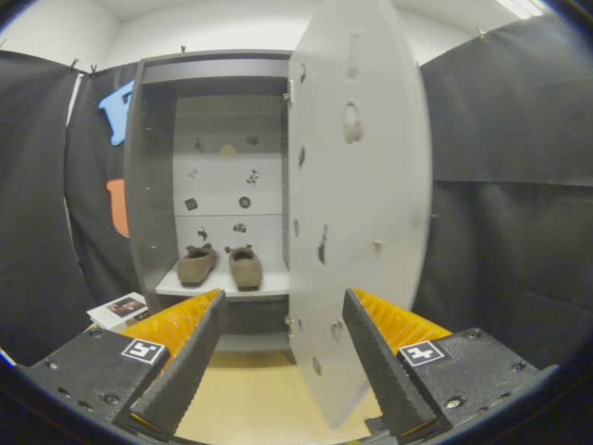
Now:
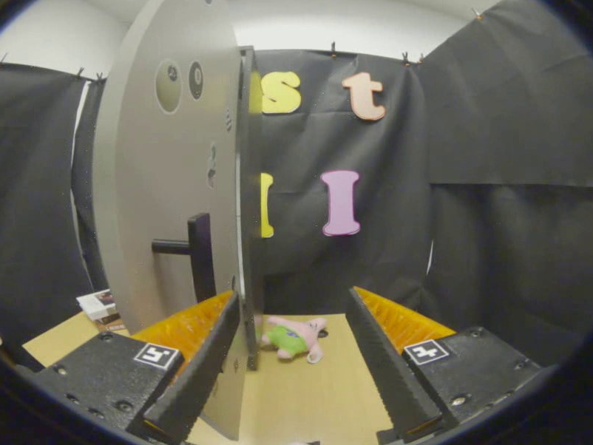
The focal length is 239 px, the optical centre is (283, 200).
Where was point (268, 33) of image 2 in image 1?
[272, 33]
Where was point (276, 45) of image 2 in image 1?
[282, 46]
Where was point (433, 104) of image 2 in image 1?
[429, 109]
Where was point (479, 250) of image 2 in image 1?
[474, 239]
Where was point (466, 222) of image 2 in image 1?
[460, 215]
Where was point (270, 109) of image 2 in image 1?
hidden
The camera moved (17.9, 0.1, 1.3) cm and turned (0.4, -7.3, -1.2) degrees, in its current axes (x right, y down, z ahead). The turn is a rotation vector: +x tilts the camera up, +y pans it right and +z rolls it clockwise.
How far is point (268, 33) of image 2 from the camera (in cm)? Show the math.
Same point in image 1: (272, 33)
Lens distortion: too large to triangulate
Depth by eye ≈ 101.7 cm
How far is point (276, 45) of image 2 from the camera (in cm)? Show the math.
Same point in image 1: (282, 46)
Lens distortion: too large to triangulate
Depth by eye ≈ 101.6 cm
